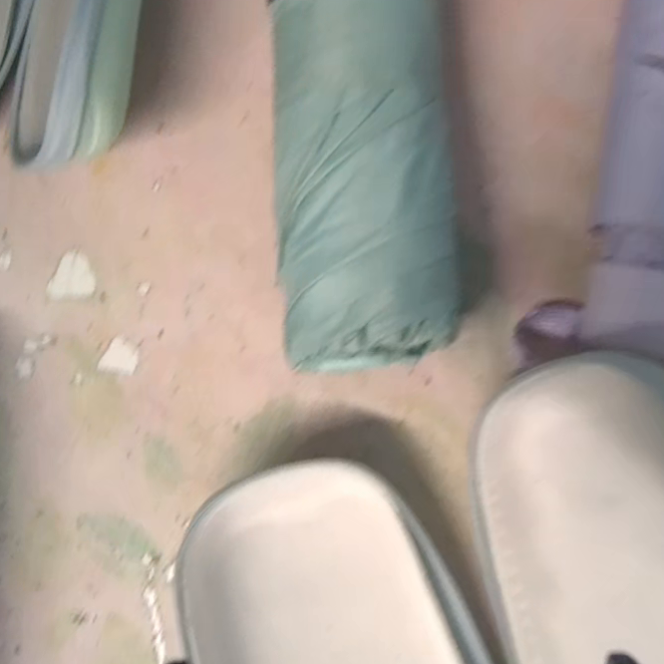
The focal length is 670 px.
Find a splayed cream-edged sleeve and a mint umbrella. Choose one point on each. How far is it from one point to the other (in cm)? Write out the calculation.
Splayed cream-edged sleeve: at (454, 614), depth ≈ 21.1 cm
Mint umbrella: at (363, 97), depth ≈ 19.4 cm
Difference in the image plane ≈ 14.9 cm
Depth difference = 21.1 - 19.4 = 1.7 cm
Straight-line distance = √(difference in the image plane² + depth difference²) = √(14.9² + 1.7²) = 15.0 cm
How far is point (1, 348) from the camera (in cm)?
26.5
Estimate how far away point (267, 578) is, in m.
0.230
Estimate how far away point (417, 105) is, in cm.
19.5
